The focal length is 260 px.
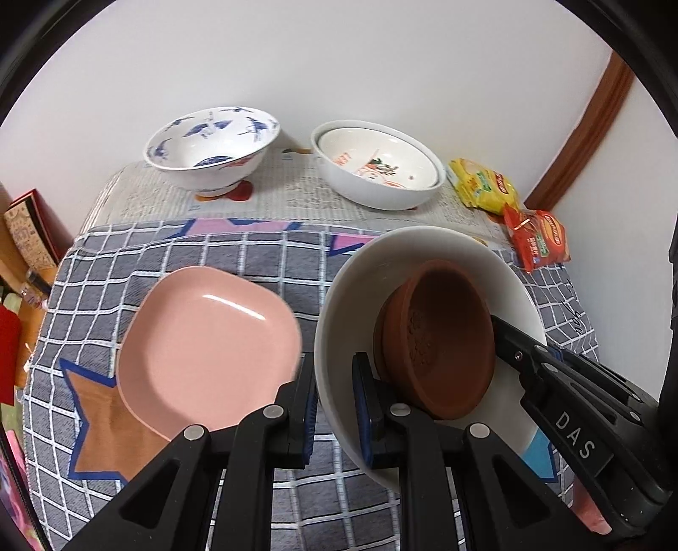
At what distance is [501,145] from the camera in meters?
0.42

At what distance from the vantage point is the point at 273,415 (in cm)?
7.4

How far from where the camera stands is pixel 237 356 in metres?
0.20

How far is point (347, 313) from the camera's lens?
0.368 ft

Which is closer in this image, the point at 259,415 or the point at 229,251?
the point at 259,415

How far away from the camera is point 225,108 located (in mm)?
296

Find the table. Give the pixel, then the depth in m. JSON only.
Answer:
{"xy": [271, 263], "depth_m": 0.260}

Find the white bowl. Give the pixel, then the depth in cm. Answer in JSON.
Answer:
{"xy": [339, 313], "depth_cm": 10.5}

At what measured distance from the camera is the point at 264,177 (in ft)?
1.14

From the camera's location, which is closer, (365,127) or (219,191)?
(219,191)

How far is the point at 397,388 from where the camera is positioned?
0.306 feet

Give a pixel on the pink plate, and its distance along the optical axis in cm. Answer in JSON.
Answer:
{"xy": [203, 343], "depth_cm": 20.4}

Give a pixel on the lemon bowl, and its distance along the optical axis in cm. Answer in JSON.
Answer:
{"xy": [376, 169], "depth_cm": 38.2}

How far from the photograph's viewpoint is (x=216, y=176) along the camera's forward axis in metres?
0.25

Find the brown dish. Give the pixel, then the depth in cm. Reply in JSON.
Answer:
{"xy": [440, 339], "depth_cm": 12.7}

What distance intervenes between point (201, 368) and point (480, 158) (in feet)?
2.03

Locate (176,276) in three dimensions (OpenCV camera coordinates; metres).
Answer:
(-0.138, -0.016, 0.198)

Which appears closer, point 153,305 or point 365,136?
point 153,305

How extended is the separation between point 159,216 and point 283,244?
185mm

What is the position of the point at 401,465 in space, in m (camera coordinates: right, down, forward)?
(0.019, 0.050, 0.063)

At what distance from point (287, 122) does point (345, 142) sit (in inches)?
4.01

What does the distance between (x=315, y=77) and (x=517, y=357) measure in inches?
16.78
